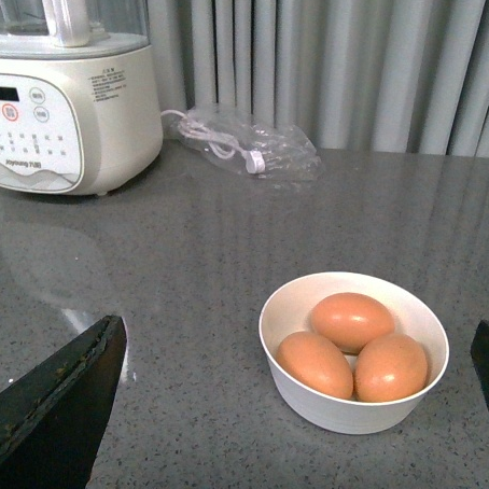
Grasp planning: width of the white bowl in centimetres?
I'd say 11.4cm.
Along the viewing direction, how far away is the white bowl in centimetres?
It's about 30.4cm away.
